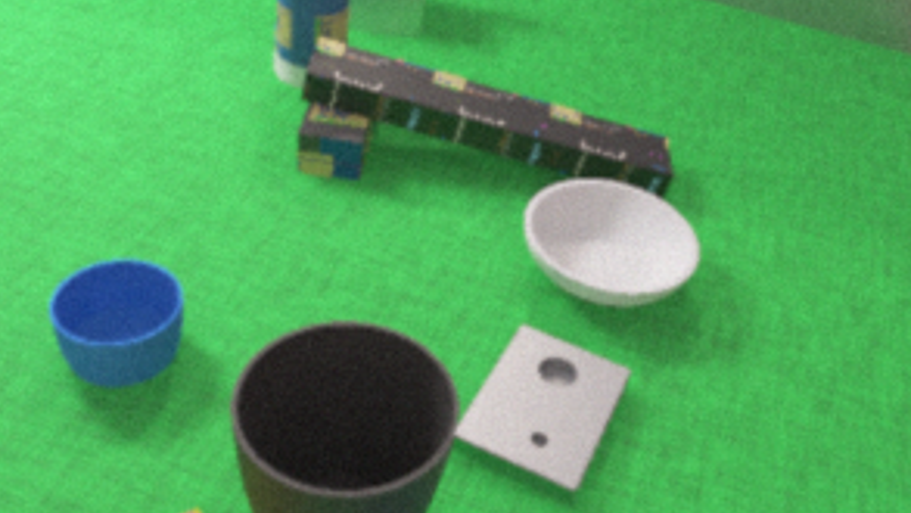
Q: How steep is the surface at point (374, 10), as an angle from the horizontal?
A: about 90 deg
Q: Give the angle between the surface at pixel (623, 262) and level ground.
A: about 1 deg
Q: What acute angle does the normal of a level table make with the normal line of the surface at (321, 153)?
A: about 89 deg
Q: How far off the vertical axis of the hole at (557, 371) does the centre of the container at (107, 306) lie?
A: about 19.7 cm
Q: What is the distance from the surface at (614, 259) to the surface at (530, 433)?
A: about 14.1 cm
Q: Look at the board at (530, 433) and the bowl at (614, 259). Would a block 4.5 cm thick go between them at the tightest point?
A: no
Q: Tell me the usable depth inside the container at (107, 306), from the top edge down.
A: about 2.6 cm
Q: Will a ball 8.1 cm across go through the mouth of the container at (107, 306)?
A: no
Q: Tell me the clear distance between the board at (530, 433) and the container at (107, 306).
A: about 12.8 cm
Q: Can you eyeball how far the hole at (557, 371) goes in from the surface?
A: about 0.7 cm
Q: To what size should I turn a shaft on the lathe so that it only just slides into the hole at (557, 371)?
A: about 1.9 cm
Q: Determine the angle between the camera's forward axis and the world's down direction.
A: about 50 deg
